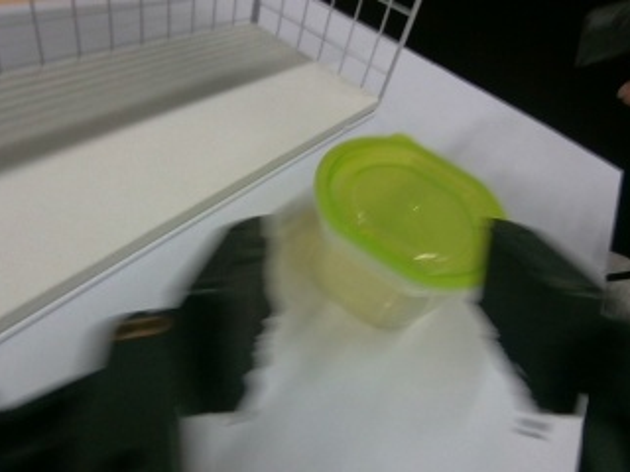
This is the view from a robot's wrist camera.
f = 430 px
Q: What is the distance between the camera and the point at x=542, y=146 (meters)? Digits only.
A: 0.440
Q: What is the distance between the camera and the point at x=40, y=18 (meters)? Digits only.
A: 0.343
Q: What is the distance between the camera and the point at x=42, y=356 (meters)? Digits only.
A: 0.181
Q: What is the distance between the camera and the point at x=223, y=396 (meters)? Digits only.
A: 0.079
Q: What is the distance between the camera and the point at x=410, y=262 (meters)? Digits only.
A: 0.180
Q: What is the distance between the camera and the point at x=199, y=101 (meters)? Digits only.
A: 0.308
